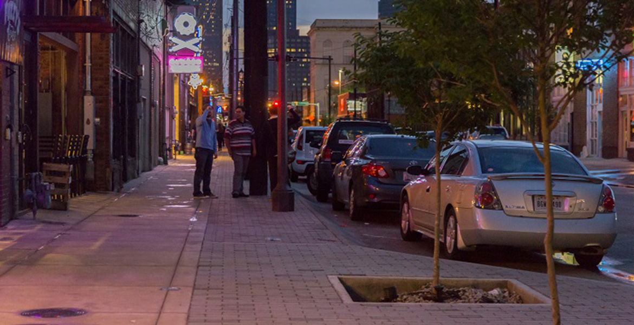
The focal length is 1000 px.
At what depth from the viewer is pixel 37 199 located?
602 inches

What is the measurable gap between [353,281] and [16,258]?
3.79 m

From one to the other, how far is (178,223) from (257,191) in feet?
22.6

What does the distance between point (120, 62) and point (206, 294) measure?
1657 centimetres

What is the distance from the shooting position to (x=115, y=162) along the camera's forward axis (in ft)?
75.7

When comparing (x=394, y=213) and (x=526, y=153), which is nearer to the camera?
(x=526, y=153)

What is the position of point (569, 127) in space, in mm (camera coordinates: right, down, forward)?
(15541, -2149, 61312)

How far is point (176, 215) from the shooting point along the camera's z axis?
53.6ft

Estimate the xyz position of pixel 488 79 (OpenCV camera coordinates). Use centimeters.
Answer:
(108, -53, 630)

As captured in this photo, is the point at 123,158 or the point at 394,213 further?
the point at 123,158

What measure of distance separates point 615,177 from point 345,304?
2677 cm

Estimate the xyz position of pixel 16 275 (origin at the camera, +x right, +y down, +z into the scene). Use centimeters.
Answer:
(-286, 108, 950)

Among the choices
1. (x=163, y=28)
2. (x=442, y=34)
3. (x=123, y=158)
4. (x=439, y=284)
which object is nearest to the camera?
(x=442, y=34)

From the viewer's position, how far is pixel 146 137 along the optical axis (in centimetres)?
3238

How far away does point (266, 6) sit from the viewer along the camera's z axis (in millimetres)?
22672

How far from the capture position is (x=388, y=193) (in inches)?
651

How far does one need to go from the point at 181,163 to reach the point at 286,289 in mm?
31601

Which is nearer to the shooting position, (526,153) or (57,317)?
(57,317)

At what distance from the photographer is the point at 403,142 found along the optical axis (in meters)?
17.8

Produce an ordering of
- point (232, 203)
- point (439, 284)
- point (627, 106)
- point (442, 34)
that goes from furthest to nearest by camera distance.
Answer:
point (627, 106), point (232, 203), point (439, 284), point (442, 34)

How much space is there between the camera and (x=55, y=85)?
1945 centimetres

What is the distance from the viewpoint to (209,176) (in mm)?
20953

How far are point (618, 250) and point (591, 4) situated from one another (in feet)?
26.5
